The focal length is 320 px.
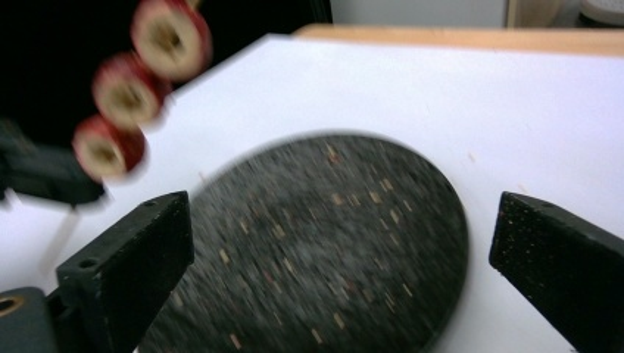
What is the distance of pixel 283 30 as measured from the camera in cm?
142.7

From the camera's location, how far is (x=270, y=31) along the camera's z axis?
55.07 inches

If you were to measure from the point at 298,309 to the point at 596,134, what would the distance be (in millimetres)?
229

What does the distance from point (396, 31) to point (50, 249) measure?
505 mm

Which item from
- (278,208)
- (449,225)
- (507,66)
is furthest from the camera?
(507,66)

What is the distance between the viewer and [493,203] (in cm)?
20.1

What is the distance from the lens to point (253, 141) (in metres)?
0.35

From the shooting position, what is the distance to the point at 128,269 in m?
0.06

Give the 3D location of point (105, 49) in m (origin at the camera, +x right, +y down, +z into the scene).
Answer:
(-0.665, -0.410, 1.023)

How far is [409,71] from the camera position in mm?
354

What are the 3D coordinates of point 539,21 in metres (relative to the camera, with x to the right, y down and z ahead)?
(0.922, -0.626, 1.281)

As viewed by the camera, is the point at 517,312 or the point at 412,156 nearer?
the point at 517,312

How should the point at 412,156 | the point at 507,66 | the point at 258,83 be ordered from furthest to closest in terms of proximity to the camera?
the point at 258,83 → the point at 507,66 → the point at 412,156

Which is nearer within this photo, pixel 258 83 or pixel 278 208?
pixel 278 208

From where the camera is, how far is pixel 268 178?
0.873ft

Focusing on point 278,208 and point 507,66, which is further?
point 507,66

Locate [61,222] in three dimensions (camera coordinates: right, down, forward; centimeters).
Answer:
(-27.2, 5.1, 34.5)

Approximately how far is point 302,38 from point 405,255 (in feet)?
1.57

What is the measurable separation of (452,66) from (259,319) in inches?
12.06

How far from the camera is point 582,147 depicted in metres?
0.21

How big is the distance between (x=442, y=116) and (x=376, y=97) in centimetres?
8.0

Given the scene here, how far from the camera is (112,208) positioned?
336mm

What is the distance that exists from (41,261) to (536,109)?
1.504ft
